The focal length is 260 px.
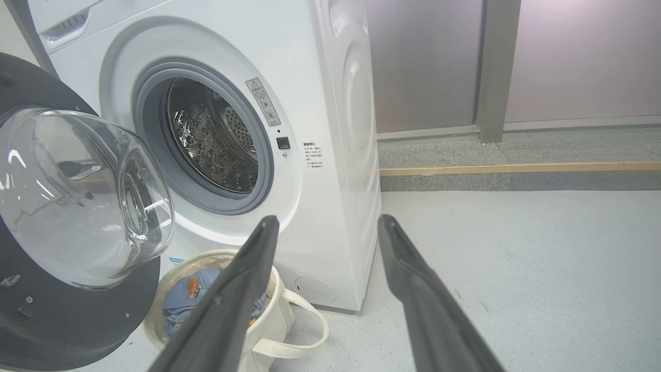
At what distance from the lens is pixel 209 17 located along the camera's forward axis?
373 mm

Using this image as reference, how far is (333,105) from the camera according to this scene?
420 millimetres

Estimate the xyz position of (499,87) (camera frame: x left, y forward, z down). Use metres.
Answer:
(-0.714, 1.042, -0.403)

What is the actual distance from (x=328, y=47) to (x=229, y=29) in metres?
0.149

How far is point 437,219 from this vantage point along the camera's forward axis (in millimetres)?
934

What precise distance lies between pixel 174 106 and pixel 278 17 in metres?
0.400

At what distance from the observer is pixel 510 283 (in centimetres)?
65.3

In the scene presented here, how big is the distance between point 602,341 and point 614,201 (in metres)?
0.619

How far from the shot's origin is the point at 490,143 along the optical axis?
114.4cm

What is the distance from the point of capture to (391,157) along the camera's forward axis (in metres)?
1.201

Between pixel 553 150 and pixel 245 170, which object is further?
pixel 553 150

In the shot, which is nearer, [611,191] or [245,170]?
[245,170]

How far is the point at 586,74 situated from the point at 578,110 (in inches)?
6.16

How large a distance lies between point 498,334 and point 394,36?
119.8 cm

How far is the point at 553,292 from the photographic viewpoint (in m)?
0.607

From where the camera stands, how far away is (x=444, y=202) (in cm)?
102.1

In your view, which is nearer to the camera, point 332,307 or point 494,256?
point 332,307

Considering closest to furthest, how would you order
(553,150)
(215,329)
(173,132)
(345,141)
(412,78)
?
(215,329) < (345,141) < (173,132) < (553,150) < (412,78)

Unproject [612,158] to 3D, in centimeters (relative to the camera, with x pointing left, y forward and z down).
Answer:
(-103.1, 87.1, -9.3)

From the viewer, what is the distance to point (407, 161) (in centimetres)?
113.3

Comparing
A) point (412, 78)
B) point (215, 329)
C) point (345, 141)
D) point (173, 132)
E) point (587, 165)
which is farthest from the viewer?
point (412, 78)

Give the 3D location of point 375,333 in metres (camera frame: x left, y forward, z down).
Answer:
(-0.113, 0.601, 0.354)

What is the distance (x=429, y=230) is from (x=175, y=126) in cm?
83.5
